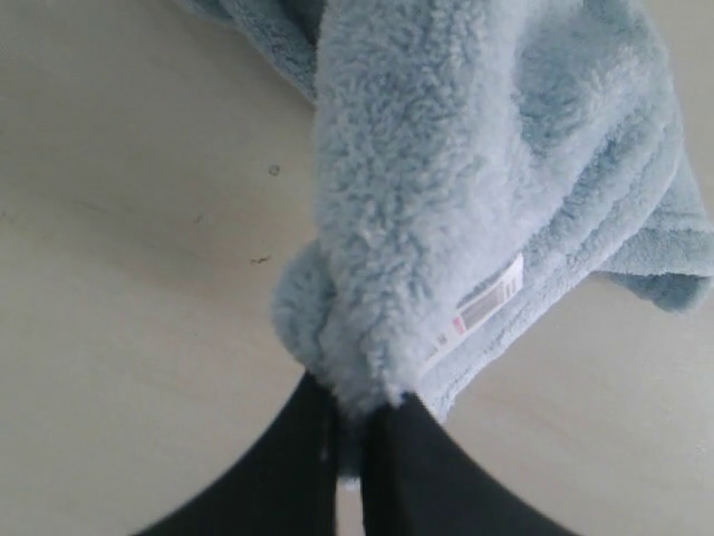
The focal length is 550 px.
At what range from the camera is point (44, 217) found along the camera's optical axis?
19.8 centimetres

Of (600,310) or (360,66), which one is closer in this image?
(360,66)

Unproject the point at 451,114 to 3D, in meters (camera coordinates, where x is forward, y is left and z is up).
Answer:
(0.111, -0.019, 0.026)

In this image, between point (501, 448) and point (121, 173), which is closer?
point (121, 173)

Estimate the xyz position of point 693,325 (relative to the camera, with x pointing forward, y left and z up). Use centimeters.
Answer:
(25.1, -15.2, -3.7)

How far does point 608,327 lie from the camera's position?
0.24m

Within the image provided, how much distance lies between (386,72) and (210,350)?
0.15 m

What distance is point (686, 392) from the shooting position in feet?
0.84

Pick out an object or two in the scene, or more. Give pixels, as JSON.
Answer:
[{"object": "towel", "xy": [446, 201]}, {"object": "white tag", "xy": [485, 299]}]

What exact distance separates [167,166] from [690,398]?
0.25 meters

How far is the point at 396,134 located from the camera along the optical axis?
0.11 m

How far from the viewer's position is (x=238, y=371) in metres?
0.22

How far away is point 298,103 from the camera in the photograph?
20.4cm

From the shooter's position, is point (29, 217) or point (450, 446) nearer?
point (450, 446)

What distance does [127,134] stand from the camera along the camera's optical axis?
7.74 inches

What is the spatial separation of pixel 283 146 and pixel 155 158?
1.82 inches

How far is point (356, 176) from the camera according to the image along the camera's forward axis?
10.7 cm

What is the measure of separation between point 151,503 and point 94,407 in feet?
0.16
